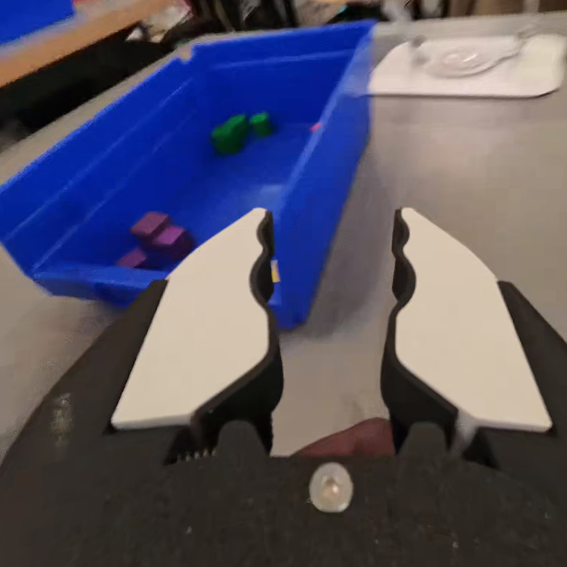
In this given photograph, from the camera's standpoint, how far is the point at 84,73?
28.52 inches

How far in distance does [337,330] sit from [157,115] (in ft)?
0.927

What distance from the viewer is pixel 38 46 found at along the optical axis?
2.051 feet

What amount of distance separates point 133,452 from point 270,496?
0.025 metres

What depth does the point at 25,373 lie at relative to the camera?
299 mm

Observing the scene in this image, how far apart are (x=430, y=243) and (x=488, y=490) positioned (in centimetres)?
6.6

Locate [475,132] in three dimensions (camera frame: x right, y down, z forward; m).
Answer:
(0.194, -0.153, 0.318)

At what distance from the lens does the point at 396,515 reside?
0.049 metres

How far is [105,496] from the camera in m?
0.060

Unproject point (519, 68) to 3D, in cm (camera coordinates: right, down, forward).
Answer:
(28.2, -25.7, 36.0)

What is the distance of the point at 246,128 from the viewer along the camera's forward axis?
0.428 meters

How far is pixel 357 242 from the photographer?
278 millimetres

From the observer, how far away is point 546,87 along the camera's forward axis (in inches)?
12.76

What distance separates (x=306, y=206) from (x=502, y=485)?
0.179 metres

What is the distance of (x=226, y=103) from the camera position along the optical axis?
0.428m

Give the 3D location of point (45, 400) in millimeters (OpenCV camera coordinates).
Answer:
(-41, 19, 74)
